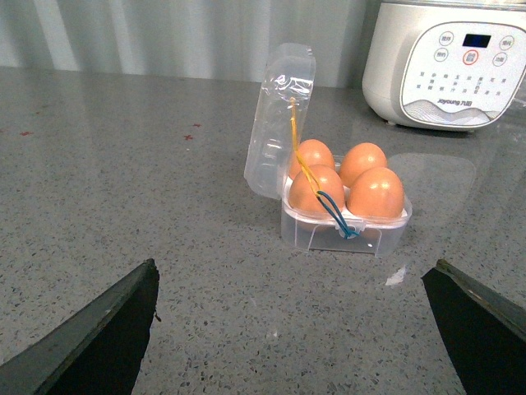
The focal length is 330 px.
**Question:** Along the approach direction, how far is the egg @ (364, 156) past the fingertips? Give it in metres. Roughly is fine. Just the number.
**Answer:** 0.18

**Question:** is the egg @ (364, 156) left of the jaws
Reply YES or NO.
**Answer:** NO.

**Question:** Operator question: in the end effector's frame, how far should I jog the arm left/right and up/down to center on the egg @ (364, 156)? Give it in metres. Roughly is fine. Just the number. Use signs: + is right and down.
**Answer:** 0.08, 0.04

